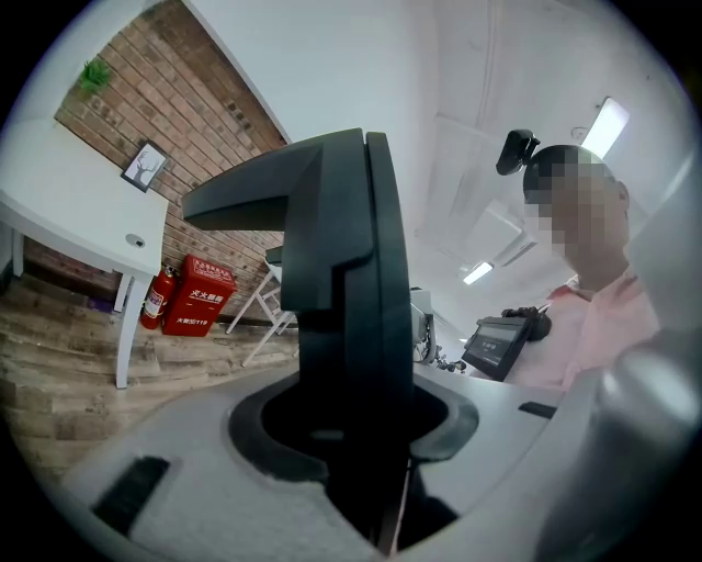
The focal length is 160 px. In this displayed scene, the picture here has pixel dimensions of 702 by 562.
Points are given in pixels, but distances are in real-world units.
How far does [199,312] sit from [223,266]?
14.07 inches

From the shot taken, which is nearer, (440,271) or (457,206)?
(457,206)

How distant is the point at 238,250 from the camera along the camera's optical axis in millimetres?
1044

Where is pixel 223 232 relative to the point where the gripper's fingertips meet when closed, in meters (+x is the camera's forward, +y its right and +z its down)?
(0.771, -0.814, -0.360)

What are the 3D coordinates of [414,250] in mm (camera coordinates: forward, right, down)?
(3886, 1573, -725)

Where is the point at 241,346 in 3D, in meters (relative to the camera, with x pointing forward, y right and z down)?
(1.269, -0.965, 0.591)

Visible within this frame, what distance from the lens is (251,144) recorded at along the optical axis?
68.0cm

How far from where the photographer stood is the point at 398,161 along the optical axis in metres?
1.486

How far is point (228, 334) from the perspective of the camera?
48.53 inches

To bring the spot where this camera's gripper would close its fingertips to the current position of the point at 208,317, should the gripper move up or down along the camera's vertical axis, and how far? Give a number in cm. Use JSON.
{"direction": "down", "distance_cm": 20.7}

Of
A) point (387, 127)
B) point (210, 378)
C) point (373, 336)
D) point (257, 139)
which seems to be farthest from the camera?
point (387, 127)

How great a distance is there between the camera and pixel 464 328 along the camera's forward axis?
12.273ft

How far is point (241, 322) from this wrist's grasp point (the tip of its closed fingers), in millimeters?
1774

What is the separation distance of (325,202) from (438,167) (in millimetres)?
2853

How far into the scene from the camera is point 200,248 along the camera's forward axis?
2.663 feet

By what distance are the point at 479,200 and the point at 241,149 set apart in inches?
110.42

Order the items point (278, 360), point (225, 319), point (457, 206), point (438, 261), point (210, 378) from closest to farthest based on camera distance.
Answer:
point (210, 378), point (225, 319), point (278, 360), point (457, 206), point (438, 261)

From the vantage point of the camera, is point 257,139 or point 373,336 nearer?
point 373,336

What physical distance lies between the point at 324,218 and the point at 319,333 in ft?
0.165

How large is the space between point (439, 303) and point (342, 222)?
463.8 cm

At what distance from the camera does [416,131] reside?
1.315 metres

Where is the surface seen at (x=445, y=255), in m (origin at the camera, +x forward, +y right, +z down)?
(3.485, 2.207, -0.578)

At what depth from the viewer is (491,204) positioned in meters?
1.655

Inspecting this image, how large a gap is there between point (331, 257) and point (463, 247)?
3.653m

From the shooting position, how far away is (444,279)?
3809 millimetres

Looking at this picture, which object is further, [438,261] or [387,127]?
[438,261]

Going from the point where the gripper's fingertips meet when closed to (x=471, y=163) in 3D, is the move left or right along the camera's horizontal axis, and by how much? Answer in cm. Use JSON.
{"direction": "right", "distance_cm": 153.1}
